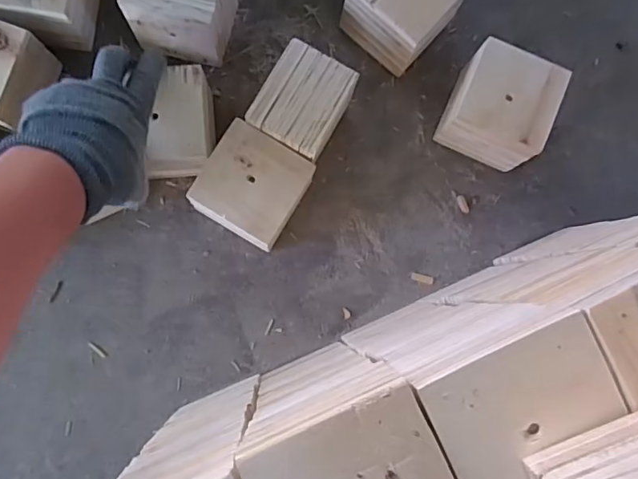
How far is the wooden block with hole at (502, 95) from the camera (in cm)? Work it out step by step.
Endpoints: (528, 51), (479, 162)
True size ≈ 12.8 cm
Apparent size = √((528 - 479)² + (162 - 51)²) = 121 px
Focal length ≈ 510 px
Distance = focal length × true size / apparent size = 510 × 12.8 / 121 = 54.0 cm
